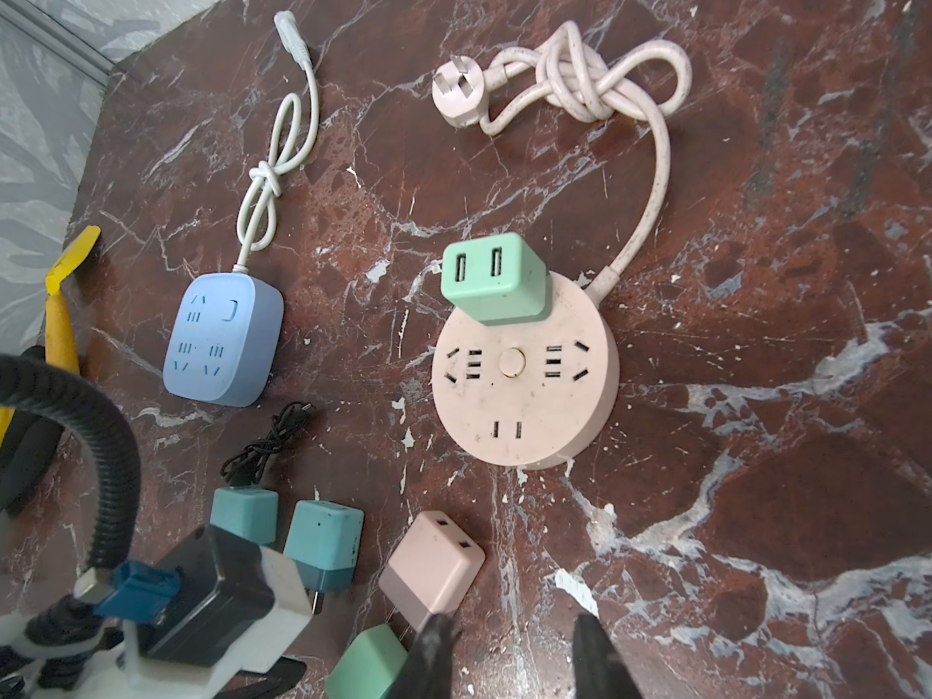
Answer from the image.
Q: Which is farther from the gripper's fingertips, the light green two-port USB charger at (492,275) or the rounded blue square power strip at (224,346)?
A: The rounded blue square power strip
Q: Taking the rounded blue square power strip at (224,346) as the reference, is the round pink power strip at (523,398) closer or farther from the camera's point of view?
A: Closer
Q: Determine if the round pink power strip at (523,398) sits right or left of the rounded blue square power strip at (224,346) in the picture.
A: Right
Q: Image-space vertical direction needed to move the light green two-port USB charger at (492,275) onto the round pink power strip at (523,398): up or down?
A: Down
